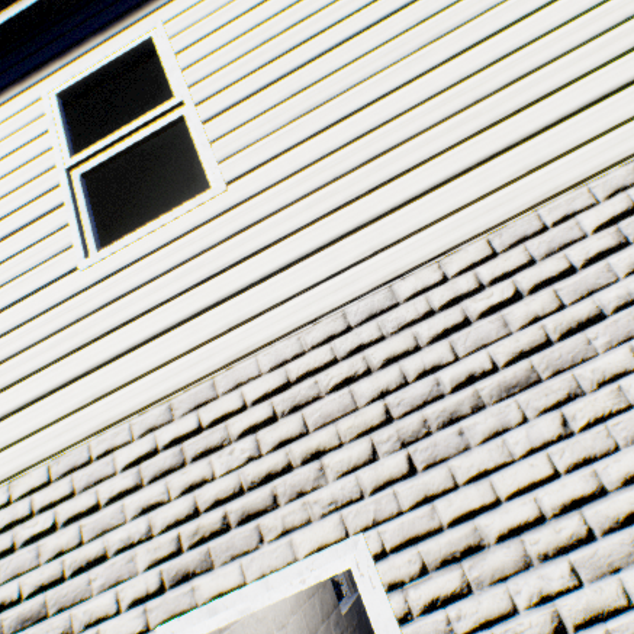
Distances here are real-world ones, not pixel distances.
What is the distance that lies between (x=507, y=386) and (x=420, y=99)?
5.19 ft

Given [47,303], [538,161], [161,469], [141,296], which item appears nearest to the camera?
[538,161]

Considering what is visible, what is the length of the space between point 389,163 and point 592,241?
3.49 ft

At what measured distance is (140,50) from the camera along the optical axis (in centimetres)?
327

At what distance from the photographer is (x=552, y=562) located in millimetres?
1809

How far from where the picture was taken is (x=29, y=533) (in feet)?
8.45

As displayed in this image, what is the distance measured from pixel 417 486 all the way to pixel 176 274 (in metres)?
1.68

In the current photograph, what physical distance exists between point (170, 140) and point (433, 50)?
136 inches

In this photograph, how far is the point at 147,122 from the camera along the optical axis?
303cm

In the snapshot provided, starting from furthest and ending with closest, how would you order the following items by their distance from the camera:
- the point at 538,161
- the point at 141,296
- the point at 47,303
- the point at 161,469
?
1. the point at 47,303
2. the point at 141,296
3. the point at 161,469
4. the point at 538,161

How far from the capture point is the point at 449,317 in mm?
2131

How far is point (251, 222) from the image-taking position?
102 inches

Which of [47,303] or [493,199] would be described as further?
[47,303]

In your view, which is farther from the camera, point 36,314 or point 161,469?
point 36,314

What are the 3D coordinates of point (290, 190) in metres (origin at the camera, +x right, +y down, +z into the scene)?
(-0.14, -0.71, 2.56)

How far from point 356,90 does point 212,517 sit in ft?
7.75

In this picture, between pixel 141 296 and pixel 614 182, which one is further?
pixel 141 296

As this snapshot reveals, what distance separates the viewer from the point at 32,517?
2.59 meters

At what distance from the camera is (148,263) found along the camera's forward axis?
2.75 m

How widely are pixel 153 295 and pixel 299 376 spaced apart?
3.32 ft

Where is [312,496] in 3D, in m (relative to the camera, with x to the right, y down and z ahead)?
(-0.01, 0.79, 2.15)

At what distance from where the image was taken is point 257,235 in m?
2.56

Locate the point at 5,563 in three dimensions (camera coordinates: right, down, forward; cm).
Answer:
(-157, 124, 258)
